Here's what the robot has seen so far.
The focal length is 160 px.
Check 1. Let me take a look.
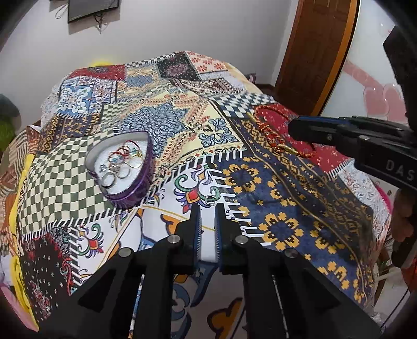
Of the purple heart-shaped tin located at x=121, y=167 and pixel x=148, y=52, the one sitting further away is pixel x=148, y=52.
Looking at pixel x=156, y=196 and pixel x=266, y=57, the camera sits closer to pixel x=156, y=196.
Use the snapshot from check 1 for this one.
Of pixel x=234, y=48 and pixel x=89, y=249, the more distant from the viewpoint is pixel x=234, y=48.
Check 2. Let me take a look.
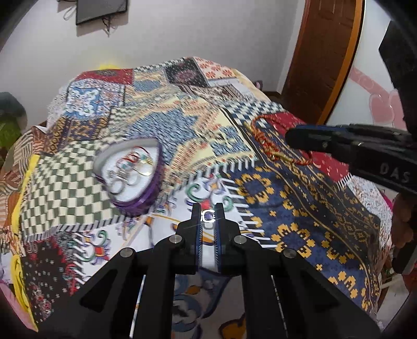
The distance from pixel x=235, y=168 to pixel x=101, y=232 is 18 centimeters.
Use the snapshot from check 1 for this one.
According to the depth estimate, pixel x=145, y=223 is 15 centimeters from the camera.
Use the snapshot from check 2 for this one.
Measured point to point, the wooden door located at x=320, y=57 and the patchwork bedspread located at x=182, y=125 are 191 centimeters apart.
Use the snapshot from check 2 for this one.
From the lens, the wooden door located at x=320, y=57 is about 111 centimeters away.
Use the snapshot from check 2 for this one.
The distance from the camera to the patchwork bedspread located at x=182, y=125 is 25 centimeters.
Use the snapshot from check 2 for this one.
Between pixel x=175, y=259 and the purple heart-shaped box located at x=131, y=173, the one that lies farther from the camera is the purple heart-shaped box located at x=131, y=173.
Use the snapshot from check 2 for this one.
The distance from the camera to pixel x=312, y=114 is 145 centimeters.
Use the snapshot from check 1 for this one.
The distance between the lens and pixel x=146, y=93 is 33 centimeters.
